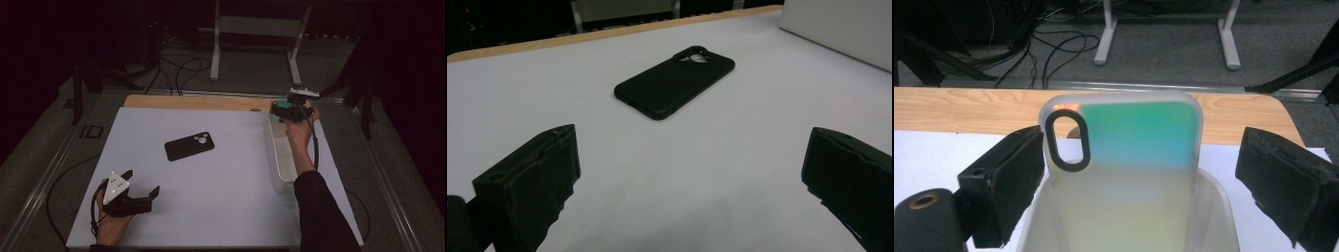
> What's the camera depth reading for the black case at pixel (675, 81)?
a: 13 cm b: 28 cm
b
> What's the camera depth reading for the spot at (869, 177)?
a: 3 cm b: 2 cm c: 5 cm d: 6 cm
d
> What's the camera depth reading for the spot at (761, 70)?
a: 58 cm b: 32 cm
b
